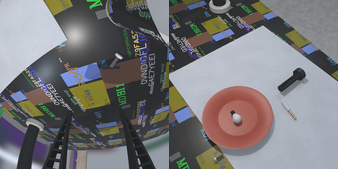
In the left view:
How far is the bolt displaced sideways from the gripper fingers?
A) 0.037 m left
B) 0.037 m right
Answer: B
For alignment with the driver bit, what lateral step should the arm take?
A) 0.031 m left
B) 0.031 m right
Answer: B
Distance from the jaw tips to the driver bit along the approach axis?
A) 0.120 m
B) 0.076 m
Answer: B
